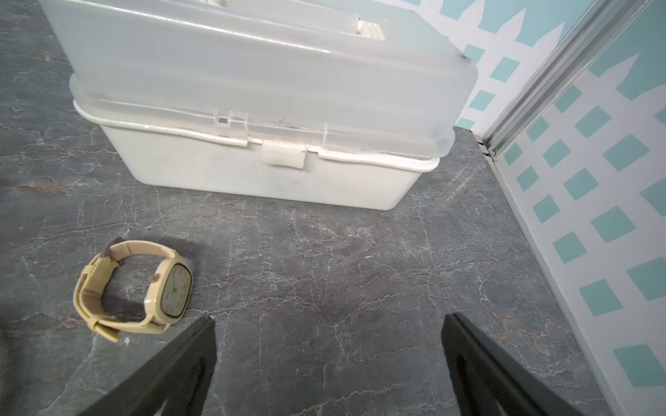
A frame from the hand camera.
**Question:** gripper to the storage box at (278, 98): go left or go right?
**Answer:** left

**Question:** Estimate depth: the storage box at (278, 98). Use metres. Number only.
**Answer:** 0.16

**Question:** quick check: the watch at (169, 288) left or right of the tool tip
**Answer:** left

**Question:** Which way in the onboard image, up or down, gets the tool pointing at the storage box at (278, 98)?
**Answer:** up

**Question:** How far does the hand need to go straight ahead to be even with the watch at (169, 288)? Use metres. Number only.
**Answer:** 0.04

